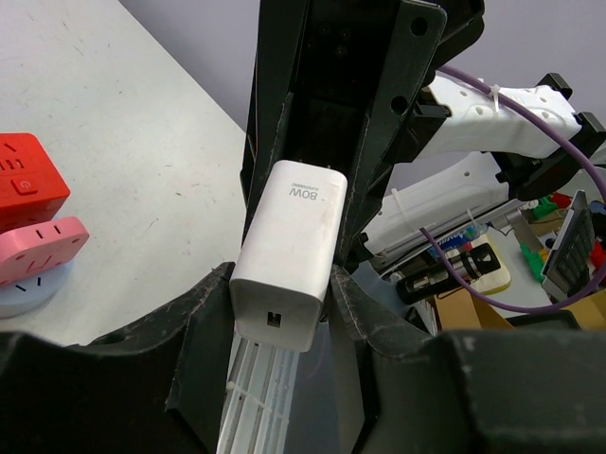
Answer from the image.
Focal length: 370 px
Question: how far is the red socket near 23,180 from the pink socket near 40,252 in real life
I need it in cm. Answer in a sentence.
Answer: It comes to 5.2 cm.

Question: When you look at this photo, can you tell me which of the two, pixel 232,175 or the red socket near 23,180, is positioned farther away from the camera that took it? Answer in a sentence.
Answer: That would be pixel 232,175.

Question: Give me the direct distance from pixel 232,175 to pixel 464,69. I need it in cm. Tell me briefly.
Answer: roughly 44.9 cm

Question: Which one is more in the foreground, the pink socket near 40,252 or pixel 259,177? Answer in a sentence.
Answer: It's pixel 259,177.

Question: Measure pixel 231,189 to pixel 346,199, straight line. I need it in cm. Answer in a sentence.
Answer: It's about 46.8 cm.

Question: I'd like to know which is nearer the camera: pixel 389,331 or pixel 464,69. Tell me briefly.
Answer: Pixel 389,331, I think.

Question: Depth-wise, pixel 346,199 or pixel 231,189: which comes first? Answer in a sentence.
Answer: Pixel 346,199 is closer to the camera.

